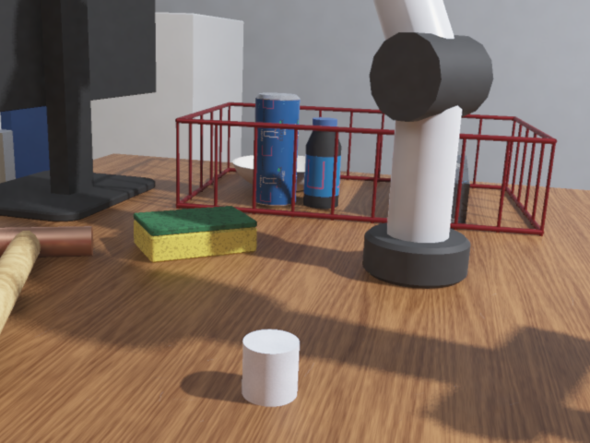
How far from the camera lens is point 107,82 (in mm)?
896

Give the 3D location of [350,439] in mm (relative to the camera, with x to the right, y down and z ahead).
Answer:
(28, 109, 336)

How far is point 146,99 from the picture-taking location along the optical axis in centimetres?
202.9

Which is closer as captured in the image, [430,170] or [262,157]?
[430,170]

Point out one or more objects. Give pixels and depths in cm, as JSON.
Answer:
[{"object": "bottle", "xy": [321, 166], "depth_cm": 80.0}, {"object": "sponge", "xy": [194, 233], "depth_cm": 59.9}, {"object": "monitor", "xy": [27, 72], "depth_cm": 72.9}]

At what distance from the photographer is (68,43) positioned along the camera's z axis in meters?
0.755

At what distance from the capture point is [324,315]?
491 millimetres

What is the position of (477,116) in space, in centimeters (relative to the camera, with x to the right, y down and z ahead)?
(25.6, -14.7, 94.6)

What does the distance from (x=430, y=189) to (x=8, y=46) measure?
464 millimetres

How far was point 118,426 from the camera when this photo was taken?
13.28 inches

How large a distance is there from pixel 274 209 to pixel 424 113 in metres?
0.289

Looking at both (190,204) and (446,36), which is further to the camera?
(190,204)

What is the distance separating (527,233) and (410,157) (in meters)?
0.251

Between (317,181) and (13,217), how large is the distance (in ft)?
1.136

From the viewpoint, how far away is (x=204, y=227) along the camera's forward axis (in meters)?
0.601

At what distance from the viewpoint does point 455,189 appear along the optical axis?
2.458ft

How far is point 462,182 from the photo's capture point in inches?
29.56

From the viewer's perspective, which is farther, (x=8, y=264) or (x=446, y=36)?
(x=446, y=36)
